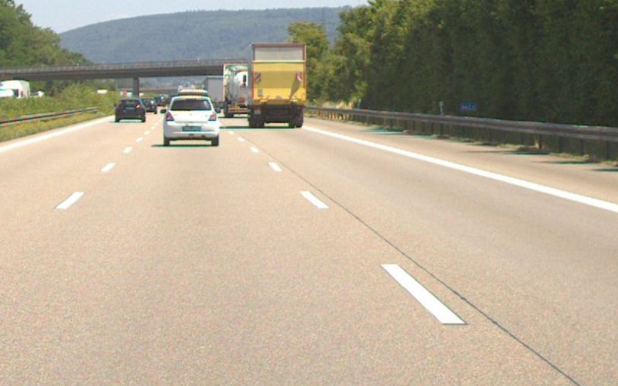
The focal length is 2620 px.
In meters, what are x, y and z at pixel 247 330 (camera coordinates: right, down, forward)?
(-0.39, 0.88, 16.78)

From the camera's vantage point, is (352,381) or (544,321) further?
(544,321)

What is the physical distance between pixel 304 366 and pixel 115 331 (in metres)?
2.36

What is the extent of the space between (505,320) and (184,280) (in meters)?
4.10

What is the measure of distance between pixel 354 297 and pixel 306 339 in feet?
11.2

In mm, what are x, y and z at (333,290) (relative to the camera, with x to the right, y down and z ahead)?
(184, 740, 20080)

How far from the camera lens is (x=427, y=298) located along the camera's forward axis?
63.8 feet

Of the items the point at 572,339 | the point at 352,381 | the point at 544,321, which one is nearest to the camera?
the point at 352,381

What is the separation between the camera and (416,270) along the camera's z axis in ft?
73.7

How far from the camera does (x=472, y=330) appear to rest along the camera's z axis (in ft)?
55.5

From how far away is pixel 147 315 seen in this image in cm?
1793

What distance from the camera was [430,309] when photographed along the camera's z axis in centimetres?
1840

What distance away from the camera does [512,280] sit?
21.1 meters

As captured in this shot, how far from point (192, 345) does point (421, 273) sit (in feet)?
21.1

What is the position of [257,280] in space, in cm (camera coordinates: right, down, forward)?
(-41, 69, 2098)

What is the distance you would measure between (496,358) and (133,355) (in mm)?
2096

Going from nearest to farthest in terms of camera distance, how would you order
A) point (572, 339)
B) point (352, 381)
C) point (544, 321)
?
point (352, 381), point (572, 339), point (544, 321)

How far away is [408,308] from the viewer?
18610mm

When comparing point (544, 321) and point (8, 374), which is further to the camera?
point (544, 321)

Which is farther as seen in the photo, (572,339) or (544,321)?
(544,321)

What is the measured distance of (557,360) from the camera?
1504cm

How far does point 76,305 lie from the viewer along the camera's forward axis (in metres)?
18.8

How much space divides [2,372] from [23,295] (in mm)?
5496
